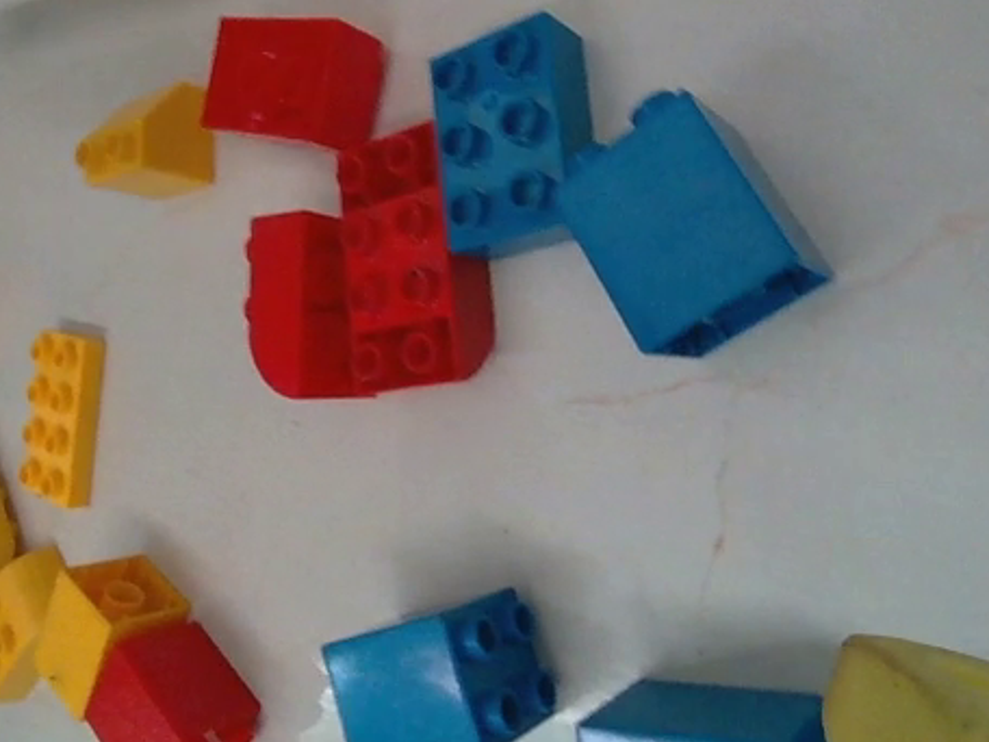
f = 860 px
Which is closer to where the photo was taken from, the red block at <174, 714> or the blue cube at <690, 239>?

blue cube

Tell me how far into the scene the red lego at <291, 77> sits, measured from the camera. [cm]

22.8

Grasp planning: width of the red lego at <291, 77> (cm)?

3.1

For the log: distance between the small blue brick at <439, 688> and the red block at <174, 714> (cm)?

9.9

